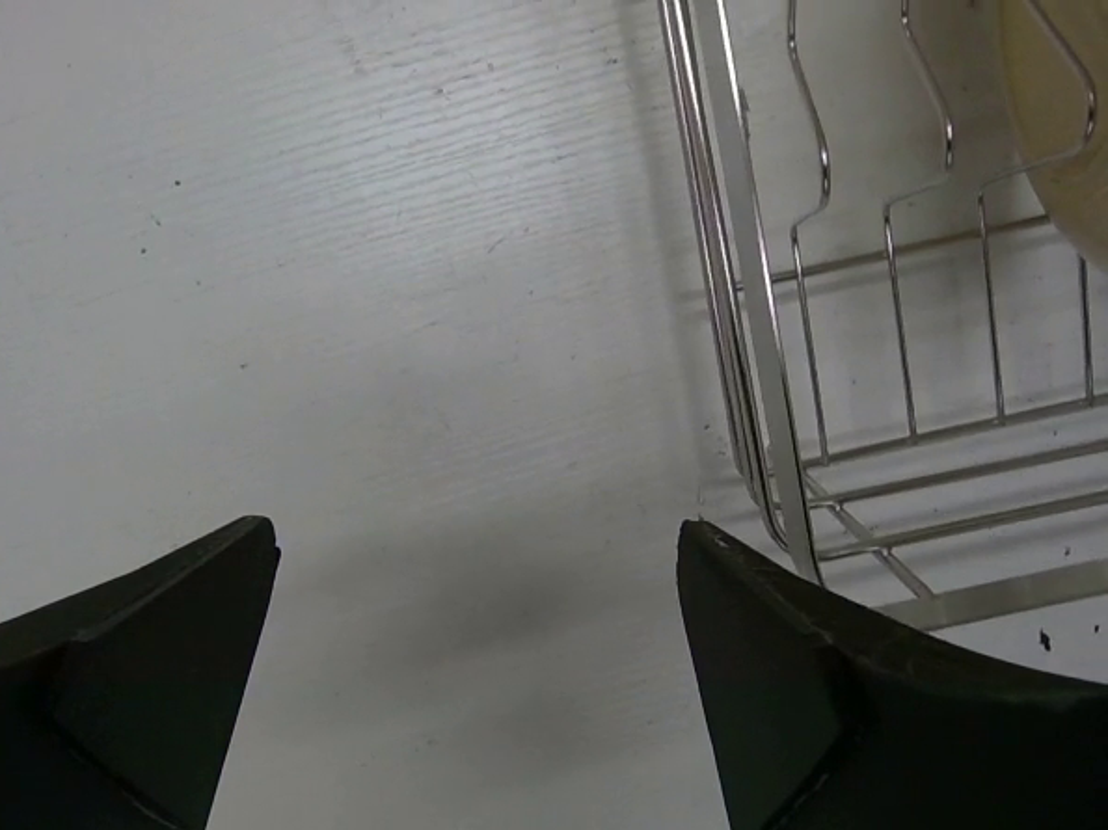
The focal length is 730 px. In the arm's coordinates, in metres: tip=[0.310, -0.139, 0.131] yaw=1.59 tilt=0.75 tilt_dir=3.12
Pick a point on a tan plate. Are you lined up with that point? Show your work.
Tan plate: at (1047, 97)
Going straight down, the gripper lands at: (474, 456)
Gap right in the image ≈ 0.145 m
Gap up in the image ≈ 0.102 m
Image right, in the arm's axes = (cos(yaw), sin(yaw)) = (cos(1.59), sin(1.59)) = (-0.019, 1.000)
Image up, in the arm's axes = (-sin(yaw), cos(yaw)) = (-1.000, -0.019)
Move = gap right × image right + gap up × image up = 0.145 × (-0.019, 1.000) + 0.102 × (-1.000, -0.019) = (-0.105, 0.143) m
Goal = tip + move = (0.310, -0.139) + (-0.105, 0.143) = (0.205, 0.004) m
Length of the move = √((-0.105)² + 0.143²) = 0.177 m
Lined up (within 0.02 m)? 0.177 ≥ 0.02, so no
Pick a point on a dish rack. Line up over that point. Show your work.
Dish rack: at (956, 473)
Going straight down, the gripper lands at: (474, 456)
Gap right in the image ≈ 0.178 m
Gap up in the image ≈ -0.005 m
Image right, in the arm's axes = (cos(yaw), sin(yaw)) = (cos(1.59), sin(1.59)) = (-0.019, 1.000)
Image up, in the arm's axes = (-sin(yaw), cos(yaw)) = (-1.000, -0.019)
Move = gap right × image right + gap up × image up = 0.178 × (-0.019, 1.000) + (-0.005) × (-1.000, -0.019) = (0.002, 0.178) m
Goal = tip + move = (0.310, -0.139) + (0.002, 0.178) = (0.312, 0.039) m
Length of the move = √(0.002² + 0.178²) = 0.178 m
Lined up to begin with (within 0.02 m)? 0.178 ≥ 0.02, so no
